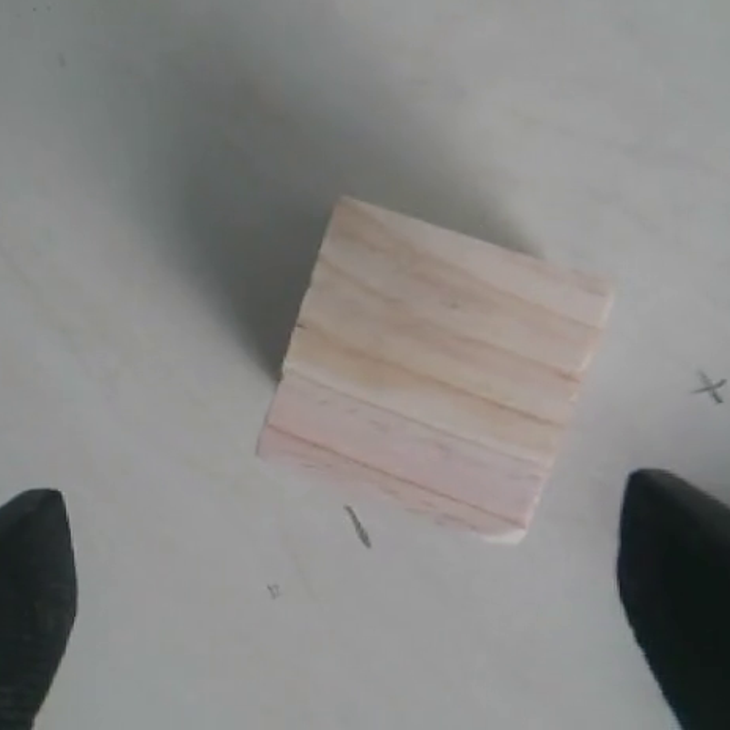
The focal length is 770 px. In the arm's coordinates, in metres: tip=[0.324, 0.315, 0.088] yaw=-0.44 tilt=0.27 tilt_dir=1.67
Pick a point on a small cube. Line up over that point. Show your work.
Small cube: pixel (441, 345)
Spot straight below the gripper: (368, 451)
Error right in the image ≈ 0.015 m
Error up in the image ≈ 0.024 m
Image right, in the arm's axes = (cos(yaw), sin(yaw)) = (cos(-0.44), sin(-0.44)) = (0.905, -0.426)
Image up, in the arm's axes = (-sin(yaw), cos(yaw)) = (0.426, 0.905)
Move = error right × image right + error up × image up = 0.015 × (0.905, -0.426) + 0.024 × (0.426, 0.905) = (0.024, 0.015) m
Target = tip + move = (0.324, 0.315) + (0.024, 0.015) = (0.348, 0.330) m
Distance to move = √(0.024² + 0.015²) = 0.028 m
Lined up before the move (within 0.02 m)? 0.028 ≥ 0.02, so no
